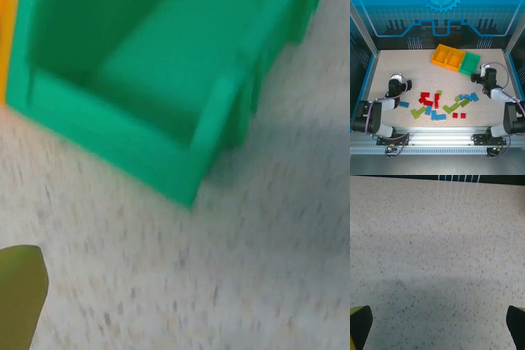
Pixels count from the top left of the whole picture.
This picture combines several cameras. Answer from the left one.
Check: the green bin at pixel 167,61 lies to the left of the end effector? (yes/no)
yes
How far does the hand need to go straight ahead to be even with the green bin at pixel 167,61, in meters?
0.192
